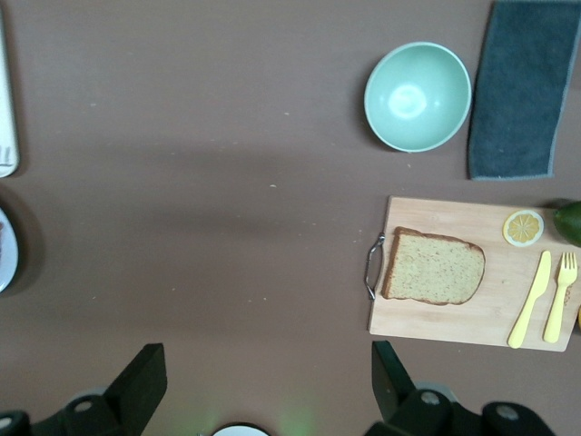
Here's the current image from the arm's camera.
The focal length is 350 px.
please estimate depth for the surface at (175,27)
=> Roughly 0.485 metres
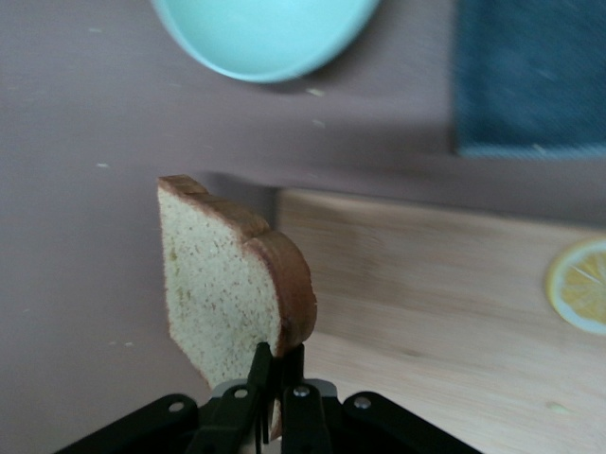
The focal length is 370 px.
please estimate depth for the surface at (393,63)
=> Roughly 0.219 metres
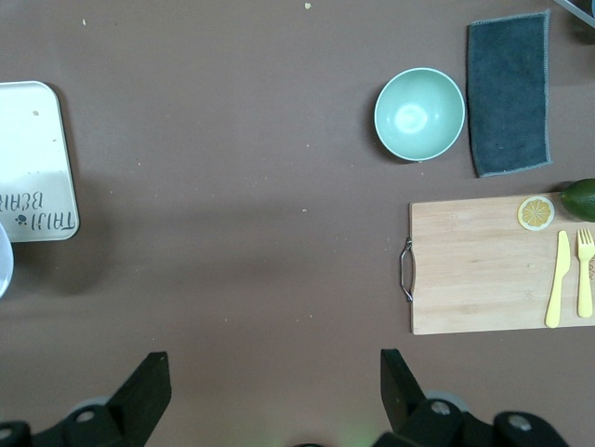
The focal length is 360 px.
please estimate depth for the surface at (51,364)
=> Roughly 0.691 metres
